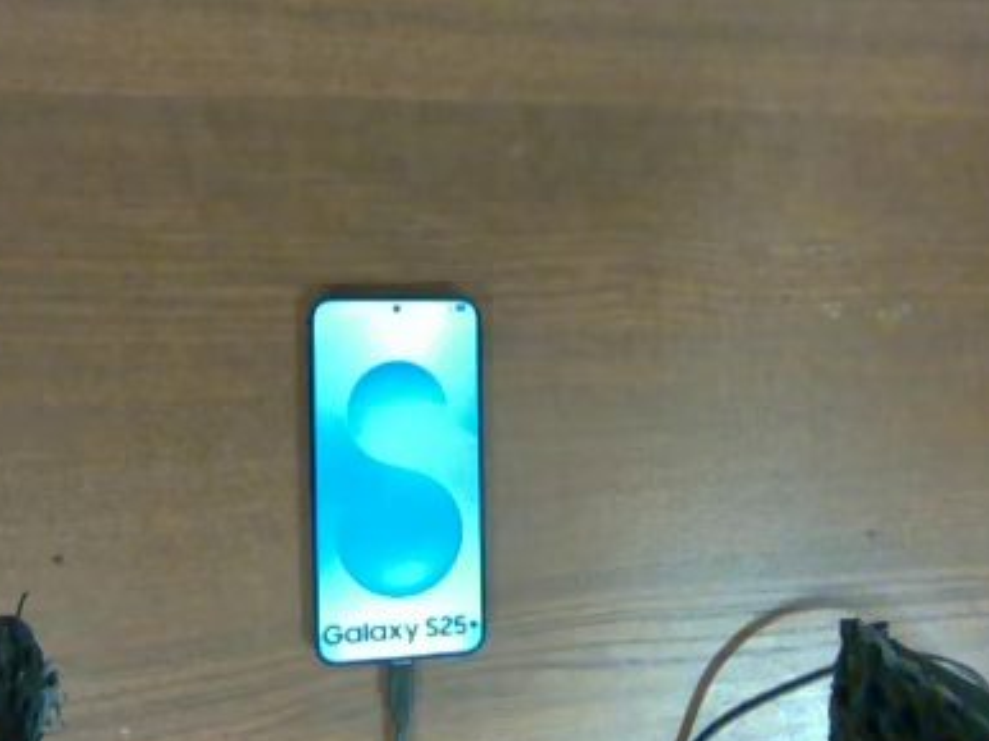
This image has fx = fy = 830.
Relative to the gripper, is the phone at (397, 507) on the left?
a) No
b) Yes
b) Yes
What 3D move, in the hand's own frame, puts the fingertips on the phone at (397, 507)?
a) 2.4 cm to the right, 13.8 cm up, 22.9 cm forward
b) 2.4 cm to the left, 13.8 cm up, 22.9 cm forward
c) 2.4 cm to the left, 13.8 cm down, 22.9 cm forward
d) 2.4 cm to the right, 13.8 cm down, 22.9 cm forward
c) 2.4 cm to the left, 13.8 cm down, 22.9 cm forward
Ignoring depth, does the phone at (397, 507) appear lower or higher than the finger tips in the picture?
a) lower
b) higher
b) higher
